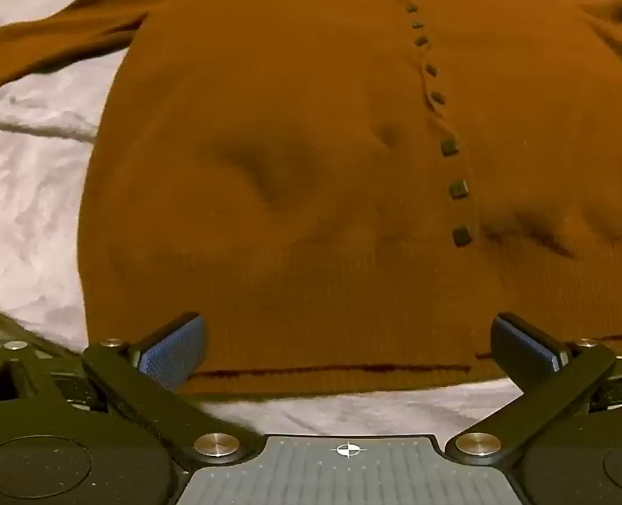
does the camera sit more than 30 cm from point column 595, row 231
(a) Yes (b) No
b
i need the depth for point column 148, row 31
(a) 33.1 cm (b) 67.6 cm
a
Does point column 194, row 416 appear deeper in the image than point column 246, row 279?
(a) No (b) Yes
a
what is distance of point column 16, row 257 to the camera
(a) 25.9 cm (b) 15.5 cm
a
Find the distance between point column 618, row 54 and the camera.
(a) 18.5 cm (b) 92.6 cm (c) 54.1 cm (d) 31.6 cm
d
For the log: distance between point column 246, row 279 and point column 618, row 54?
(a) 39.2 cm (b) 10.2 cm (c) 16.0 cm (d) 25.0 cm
a
